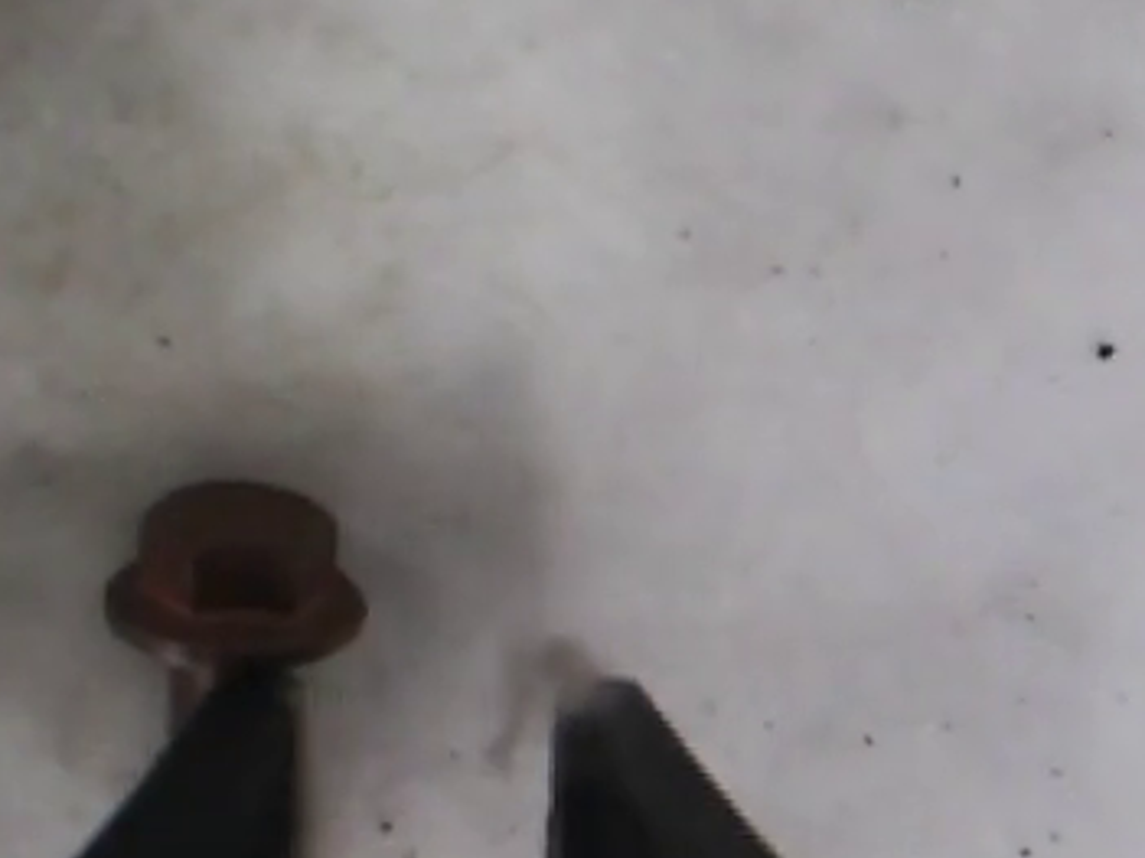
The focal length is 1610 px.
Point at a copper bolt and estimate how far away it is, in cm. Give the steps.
Position in the image: (239, 575)
Edge pixels: (105, 612), (338, 549)
Size in pixels = √((338 − 105)² + (612 − 549)²) = 241 px
True size ≈ 1.9 cm
Distance = focal length × true size ÷ size in pixels = 1610 × 1.9 ÷ 241 = 12.7 cm
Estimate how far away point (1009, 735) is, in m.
0.15
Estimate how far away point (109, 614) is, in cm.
13.1
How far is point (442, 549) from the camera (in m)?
0.14
